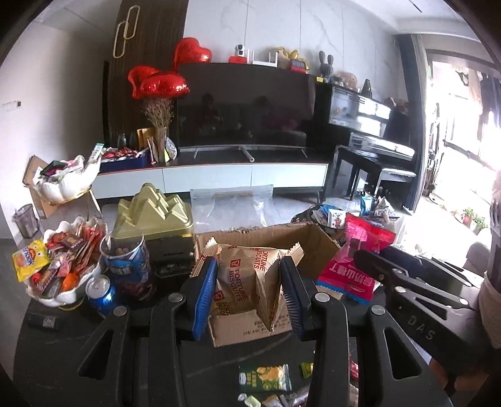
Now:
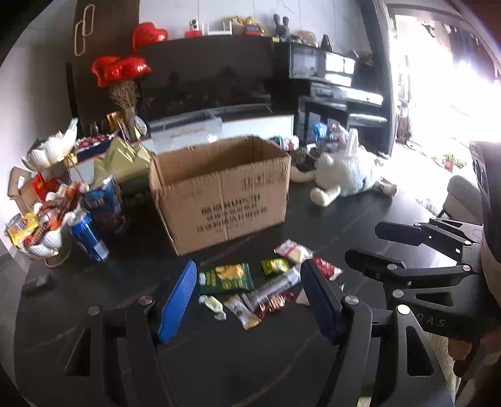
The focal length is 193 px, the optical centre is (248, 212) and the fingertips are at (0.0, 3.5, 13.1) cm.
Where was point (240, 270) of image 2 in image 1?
[281, 371]
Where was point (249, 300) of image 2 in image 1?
[286, 401]
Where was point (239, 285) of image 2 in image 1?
[278, 387]
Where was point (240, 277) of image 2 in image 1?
[280, 379]
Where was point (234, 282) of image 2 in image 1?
[274, 384]
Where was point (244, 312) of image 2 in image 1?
out of view
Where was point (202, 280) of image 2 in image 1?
[242, 380]
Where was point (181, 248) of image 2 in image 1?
[220, 343]
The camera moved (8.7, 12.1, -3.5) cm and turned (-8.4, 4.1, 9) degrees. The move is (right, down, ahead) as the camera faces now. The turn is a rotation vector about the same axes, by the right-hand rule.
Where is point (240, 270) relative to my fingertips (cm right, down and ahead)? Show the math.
Match in image 1: (281, 371)
Lens distortion: too large to triangulate
Estimated depth ≈ 31.0 cm
Right of the camera ≈ -1.3 cm
Down from the camera ≈ 9.5 cm
Offset = (right, down, depth) - fingertips = (-1.3, 9.5, 31.0) - (0.0, 3.5, 13.1) = (-1.3, 6.0, 17.9) cm
Would the fingertips close on that exact spot? no
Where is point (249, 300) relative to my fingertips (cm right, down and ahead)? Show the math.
Match in image 1: (286, 401)
Lens distortion: too large to triangulate
Estimated depth ≈ 26.7 cm
Right of the camera ≈ 0.1 cm
Down from the camera ≈ 13.0 cm
Offset = (right, down, depth) - fingertips = (0.1, 13.0, 26.7) - (0.0, 3.5, 13.1) = (0.1, 9.5, 13.6) cm
Would the fingertips close on that exact spot? no
